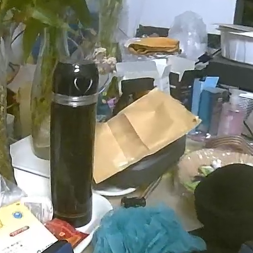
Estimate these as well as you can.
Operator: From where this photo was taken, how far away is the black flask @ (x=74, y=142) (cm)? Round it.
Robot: 45
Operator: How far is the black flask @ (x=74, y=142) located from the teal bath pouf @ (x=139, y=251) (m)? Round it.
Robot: 0.17
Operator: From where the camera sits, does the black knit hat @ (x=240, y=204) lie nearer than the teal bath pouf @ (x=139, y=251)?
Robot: No
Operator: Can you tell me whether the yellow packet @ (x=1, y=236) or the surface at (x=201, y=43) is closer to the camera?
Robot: yellow packet @ (x=1, y=236)
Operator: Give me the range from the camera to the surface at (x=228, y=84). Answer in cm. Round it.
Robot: 95
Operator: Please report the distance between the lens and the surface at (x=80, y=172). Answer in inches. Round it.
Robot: 18
